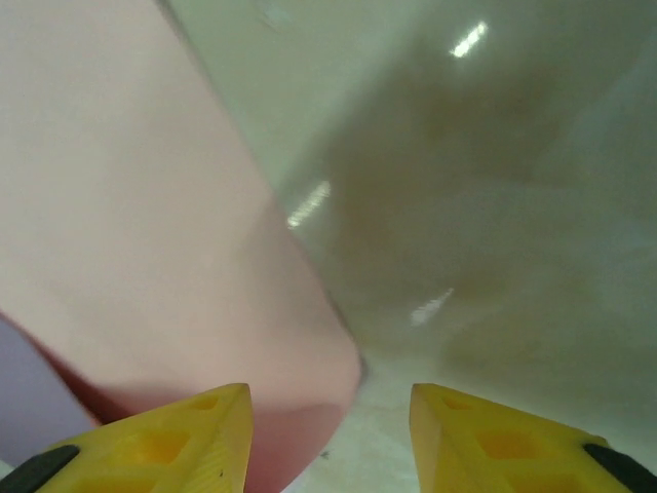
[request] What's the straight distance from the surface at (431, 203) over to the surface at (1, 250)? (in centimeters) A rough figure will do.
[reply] 17 cm
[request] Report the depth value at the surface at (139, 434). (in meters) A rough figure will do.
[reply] 0.07 m
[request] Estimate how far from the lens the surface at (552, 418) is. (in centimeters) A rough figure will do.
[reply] 9 cm
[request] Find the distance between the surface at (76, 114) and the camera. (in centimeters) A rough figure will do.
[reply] 10 cm
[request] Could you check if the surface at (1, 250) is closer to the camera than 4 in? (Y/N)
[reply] N
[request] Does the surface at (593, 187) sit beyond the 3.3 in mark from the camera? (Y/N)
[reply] N
